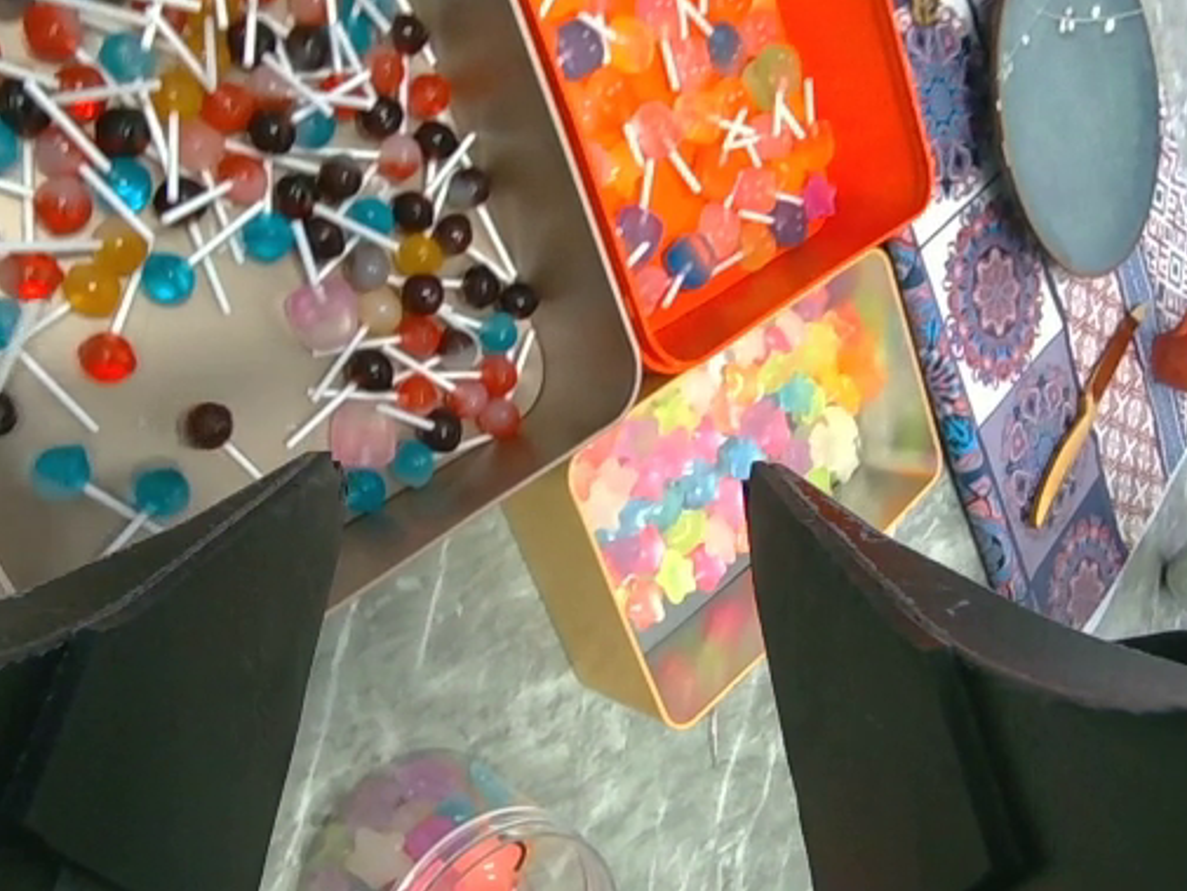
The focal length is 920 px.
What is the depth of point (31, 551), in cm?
24.5
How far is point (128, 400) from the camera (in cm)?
25.9
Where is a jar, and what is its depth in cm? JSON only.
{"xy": [428, 845], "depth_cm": 27.2}
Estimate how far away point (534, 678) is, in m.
0.346
